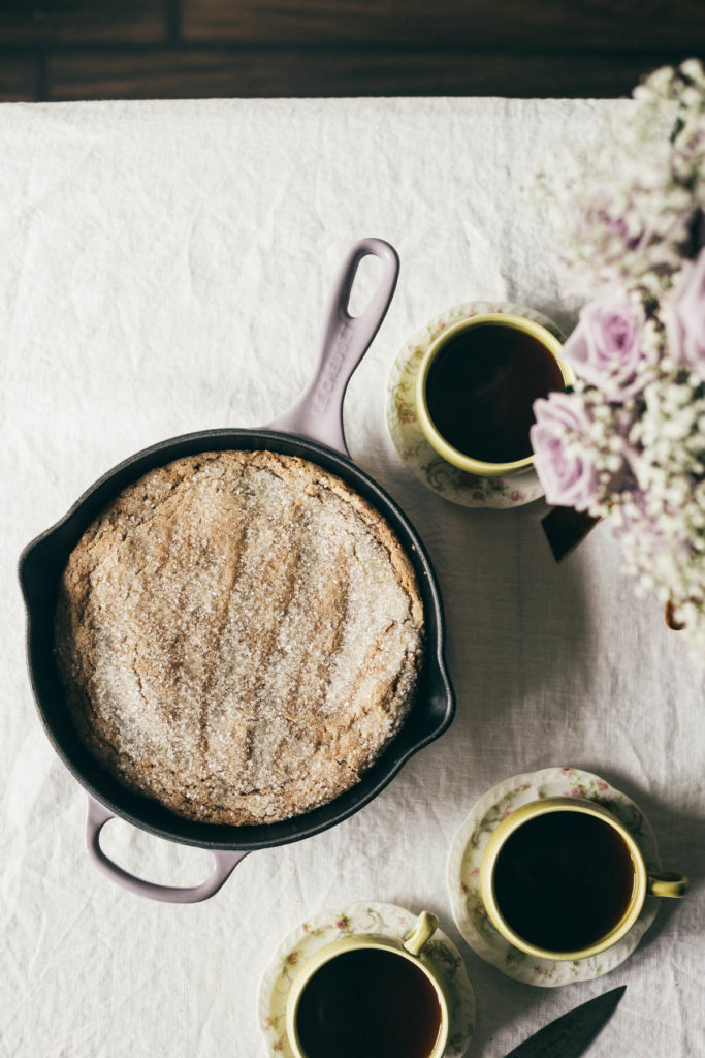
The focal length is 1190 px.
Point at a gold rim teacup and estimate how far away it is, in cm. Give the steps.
Pixel: (639, 888)
Edge pixels: (482, 863), (683, 894)
Span in pixels = sqrt((683 - 482)^2 + (894 - 863)^2) = 203 px
Real span: about 12.5 cm
Distance from the camera = focal length * real span / span in pixels = 1190 * 12.5 / 203 = 73.3 cm
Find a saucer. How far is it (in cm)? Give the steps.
Pixel: (471, 874)
Edge pixels: (519, 979), (559, 768)
Span in pixels = sqrt((559 - 519)^2 + (979 - 768)^2) = 215 px
Real span: about 13.9 cm
Distance from the camera = focal length * real span / span in pixels = 1190 * 13.9 / 215 = 76.9 cm
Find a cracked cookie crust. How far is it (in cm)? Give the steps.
Pixel: (238, 635)
Edge pixels: (220, 820), (255, 452)
Span in pixels = sqrt((255 - 220)^2 + (820 - 452)^2) = 370 px
Real span: about 22.5 cm
Distance from the camera = focal length * real span / span in pixels = 1190 * 22.5 / 370 = 72.4 cm
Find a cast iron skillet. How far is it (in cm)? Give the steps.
Pixel: (299, 440)
Edge pixels: (135, 890), (379, 239)
Span in pixels = sqrt((379 - 135)^2 + (890 - 239)^2) = 695 px
Real span: about 42.2 cm
Distance from the camera = focal length * real span / span in pixels = 1190 * 42.2 / 695 = 72.3 cm
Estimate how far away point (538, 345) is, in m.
0.742
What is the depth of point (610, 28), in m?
1.028
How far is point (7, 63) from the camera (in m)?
1.029
